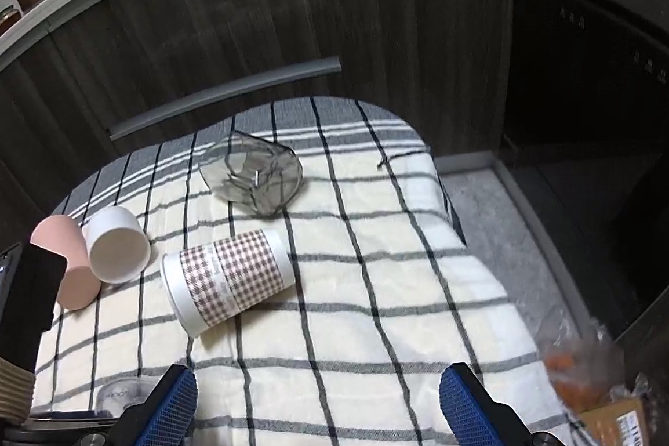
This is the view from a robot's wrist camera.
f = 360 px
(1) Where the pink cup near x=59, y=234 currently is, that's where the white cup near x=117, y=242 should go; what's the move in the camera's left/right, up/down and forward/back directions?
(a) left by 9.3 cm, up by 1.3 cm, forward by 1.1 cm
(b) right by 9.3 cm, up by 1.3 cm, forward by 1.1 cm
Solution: a
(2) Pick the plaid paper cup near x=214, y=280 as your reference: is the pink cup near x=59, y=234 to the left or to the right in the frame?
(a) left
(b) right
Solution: a
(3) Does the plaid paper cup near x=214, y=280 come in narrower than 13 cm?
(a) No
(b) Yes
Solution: b
